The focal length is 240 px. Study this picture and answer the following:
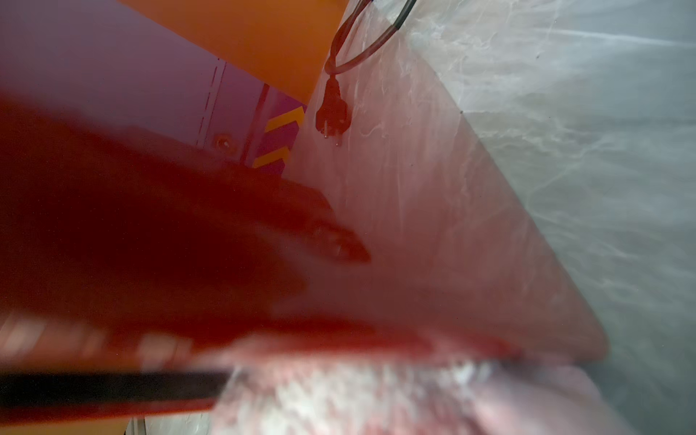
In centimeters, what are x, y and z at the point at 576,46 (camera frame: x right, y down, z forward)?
(10.9, -7.1, 11.2)

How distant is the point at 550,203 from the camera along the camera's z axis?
0.098m

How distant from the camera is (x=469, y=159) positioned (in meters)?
0.133

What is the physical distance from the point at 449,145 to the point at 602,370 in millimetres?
110

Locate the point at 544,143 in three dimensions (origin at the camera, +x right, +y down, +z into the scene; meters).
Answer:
(0.091, -0.029, 0.108)

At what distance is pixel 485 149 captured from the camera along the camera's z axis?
0.418ft

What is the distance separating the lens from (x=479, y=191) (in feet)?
0.404

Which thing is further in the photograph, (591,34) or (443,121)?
(443,121)

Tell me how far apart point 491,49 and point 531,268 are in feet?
0.405

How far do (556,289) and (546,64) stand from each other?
10.1 cm

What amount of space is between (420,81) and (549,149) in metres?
0.107

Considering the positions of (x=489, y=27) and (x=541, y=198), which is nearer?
(x=541, y=198)

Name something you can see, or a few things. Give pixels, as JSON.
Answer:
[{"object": "cloth", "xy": [376, 391]}]

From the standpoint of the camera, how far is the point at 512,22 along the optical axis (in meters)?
0.142

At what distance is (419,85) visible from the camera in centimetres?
18.4

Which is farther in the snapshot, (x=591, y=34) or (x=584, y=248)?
(x=591, y=34)

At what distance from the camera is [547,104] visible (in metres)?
0.112

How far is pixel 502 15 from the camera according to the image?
0.148 m
